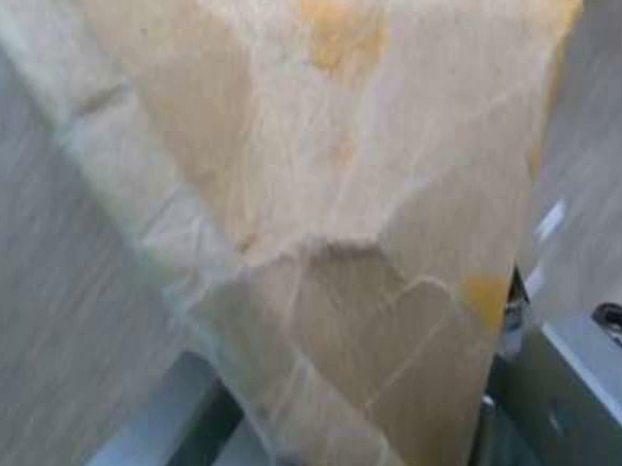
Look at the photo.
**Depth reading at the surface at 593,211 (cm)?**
Around 27.3 cm.

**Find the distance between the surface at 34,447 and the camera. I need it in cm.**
Around 18.0 cm.

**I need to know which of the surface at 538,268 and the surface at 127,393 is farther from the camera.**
The surface at 538,268.

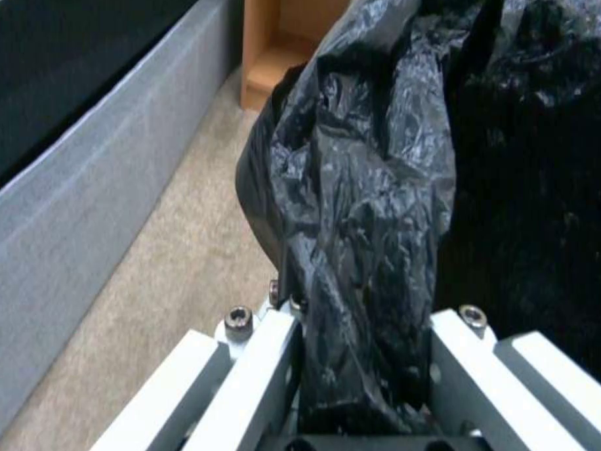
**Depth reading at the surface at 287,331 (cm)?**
Around 9.6 cm.

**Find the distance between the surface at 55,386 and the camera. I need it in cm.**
Around 43.1 cm.

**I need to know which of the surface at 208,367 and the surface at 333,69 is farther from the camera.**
The surface at 333,69.

